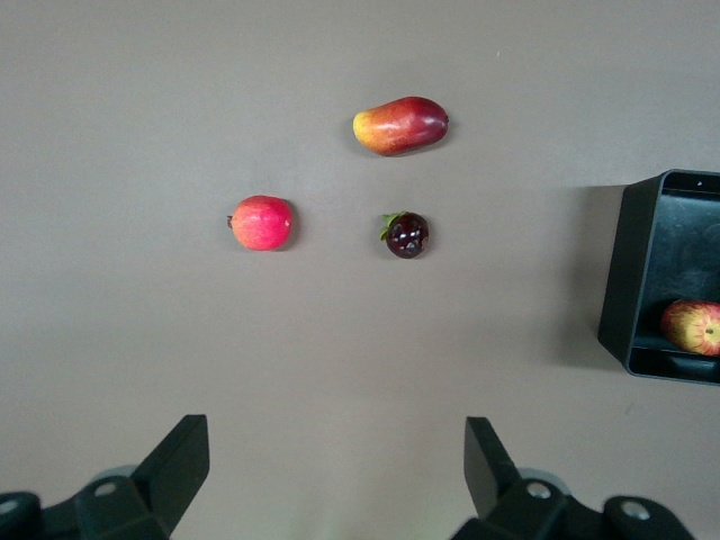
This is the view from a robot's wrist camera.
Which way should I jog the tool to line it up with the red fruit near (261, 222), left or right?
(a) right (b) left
b

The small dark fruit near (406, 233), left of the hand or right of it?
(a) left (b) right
b

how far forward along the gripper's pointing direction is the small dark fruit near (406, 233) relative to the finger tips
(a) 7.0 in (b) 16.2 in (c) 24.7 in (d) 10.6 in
b

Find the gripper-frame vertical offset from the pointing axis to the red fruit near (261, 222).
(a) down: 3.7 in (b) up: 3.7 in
b

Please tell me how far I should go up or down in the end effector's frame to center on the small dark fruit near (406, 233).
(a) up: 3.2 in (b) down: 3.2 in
a

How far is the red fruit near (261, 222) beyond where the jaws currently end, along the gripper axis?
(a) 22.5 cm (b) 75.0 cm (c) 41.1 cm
c

